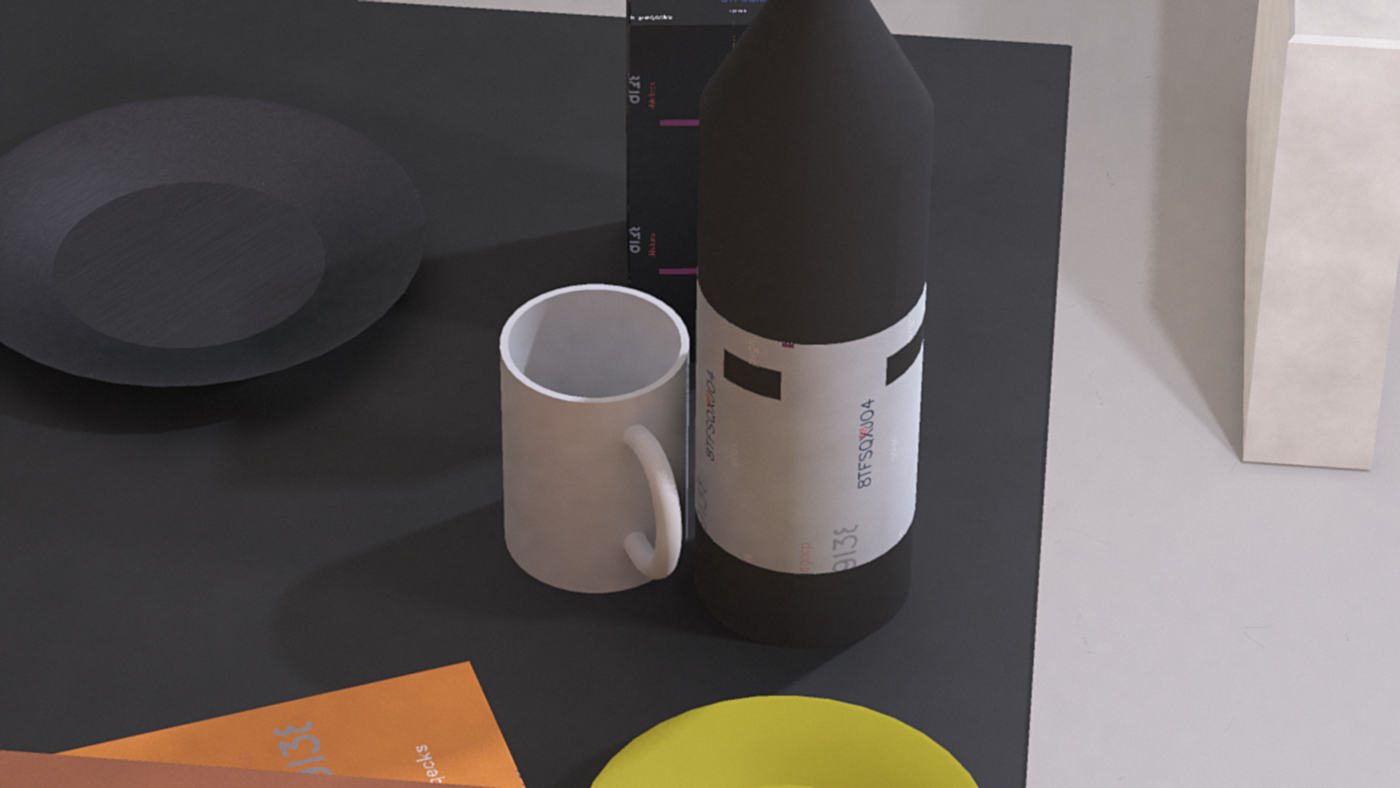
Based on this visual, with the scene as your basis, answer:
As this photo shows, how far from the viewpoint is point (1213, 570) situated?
3.150 meters

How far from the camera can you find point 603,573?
185.0cm

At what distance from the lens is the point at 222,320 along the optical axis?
1.984 meters

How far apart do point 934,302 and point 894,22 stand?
1.671m

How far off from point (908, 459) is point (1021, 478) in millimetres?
125

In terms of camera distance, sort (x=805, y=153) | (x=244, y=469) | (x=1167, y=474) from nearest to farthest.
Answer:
(x=805, y=153) < (x=244, y=469) < (x=1167, y=474)

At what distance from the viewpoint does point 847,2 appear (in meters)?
1.672

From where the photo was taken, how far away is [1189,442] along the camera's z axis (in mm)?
3256

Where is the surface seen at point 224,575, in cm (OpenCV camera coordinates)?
(-19.2, 7.3, 186.3)

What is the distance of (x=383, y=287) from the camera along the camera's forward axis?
6.505 ft

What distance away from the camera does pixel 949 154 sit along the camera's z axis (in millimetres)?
2088

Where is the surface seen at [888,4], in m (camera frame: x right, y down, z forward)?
(0.151, -0.311, 3.674)

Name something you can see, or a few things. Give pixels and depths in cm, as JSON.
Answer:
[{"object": "plate", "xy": [199, 240], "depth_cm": 202.8}]

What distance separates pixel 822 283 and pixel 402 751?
23.3cm

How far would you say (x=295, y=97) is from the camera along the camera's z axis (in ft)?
6.950

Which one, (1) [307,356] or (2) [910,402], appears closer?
(2) [910,402]

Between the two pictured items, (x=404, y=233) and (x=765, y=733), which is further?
(x=404, y=233)

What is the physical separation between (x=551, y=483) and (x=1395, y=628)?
139.2cm
